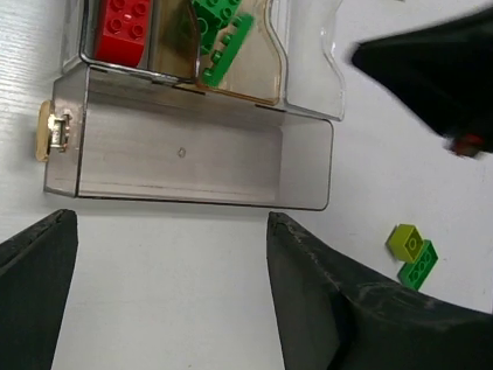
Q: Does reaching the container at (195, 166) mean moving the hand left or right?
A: Right
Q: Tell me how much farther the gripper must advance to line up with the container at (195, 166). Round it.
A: Around 17cm
